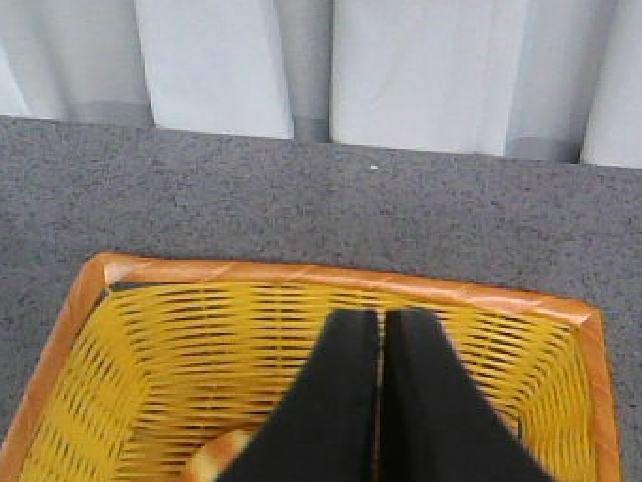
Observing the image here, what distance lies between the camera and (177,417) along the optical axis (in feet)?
1.72

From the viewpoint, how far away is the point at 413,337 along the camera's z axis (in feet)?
0.34

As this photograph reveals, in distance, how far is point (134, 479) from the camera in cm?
50.5

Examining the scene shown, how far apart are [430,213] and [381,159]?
58 millimetres

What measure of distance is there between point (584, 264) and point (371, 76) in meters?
0.19

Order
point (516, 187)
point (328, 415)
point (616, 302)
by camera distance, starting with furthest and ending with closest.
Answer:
point (516, 187) → point (616, 302) → point (328, 415)

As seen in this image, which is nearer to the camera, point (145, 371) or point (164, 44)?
point (145, 371)

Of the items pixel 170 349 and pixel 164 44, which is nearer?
pixel 170 349

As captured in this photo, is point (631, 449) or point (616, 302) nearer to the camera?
point (631, 449)

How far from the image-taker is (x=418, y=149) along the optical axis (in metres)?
0.66

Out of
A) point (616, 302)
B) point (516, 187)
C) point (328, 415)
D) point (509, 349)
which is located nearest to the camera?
point (328, 415)

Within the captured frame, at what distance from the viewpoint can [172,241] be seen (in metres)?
0.61

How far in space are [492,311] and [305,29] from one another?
229 mm

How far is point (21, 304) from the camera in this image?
0.59 meters

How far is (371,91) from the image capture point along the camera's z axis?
0.62 meters

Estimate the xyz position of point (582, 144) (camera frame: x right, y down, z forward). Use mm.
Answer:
(192, -71, 668)

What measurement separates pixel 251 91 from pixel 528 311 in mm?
244

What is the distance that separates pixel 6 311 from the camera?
1.913ft

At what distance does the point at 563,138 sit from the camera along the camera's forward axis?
26.76 inches

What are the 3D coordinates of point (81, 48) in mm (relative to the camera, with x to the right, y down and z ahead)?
(-170, -137, 663)

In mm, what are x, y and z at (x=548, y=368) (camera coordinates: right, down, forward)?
(126, 70, 516)

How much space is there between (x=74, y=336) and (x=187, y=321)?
61 mm

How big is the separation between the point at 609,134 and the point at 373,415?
0.58 m
